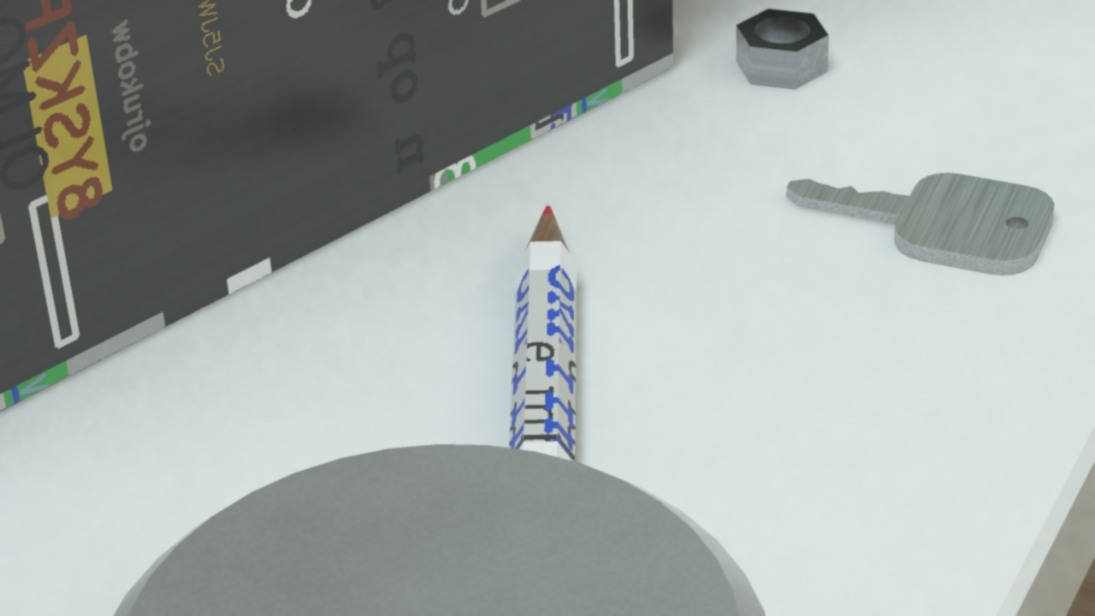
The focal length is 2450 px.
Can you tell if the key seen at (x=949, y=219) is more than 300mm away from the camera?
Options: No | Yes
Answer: Yes
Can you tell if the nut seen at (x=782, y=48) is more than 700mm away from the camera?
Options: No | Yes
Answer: No
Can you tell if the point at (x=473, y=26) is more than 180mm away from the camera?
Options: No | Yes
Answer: Yes
